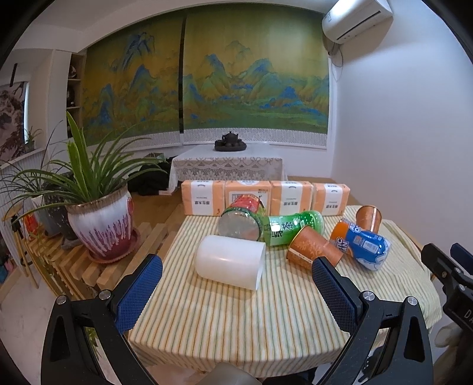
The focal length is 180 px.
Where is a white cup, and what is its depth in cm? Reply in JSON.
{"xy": [231, 261], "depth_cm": 23.7}
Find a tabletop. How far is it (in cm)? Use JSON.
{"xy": [236, 326], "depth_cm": 20.1}
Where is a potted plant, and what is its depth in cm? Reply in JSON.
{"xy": [100, 219], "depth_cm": 25.8}
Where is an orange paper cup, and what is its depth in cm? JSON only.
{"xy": [313, 247], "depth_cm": 26.8}
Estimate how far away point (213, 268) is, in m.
0.243
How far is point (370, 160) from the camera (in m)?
1.085
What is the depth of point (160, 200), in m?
1.281
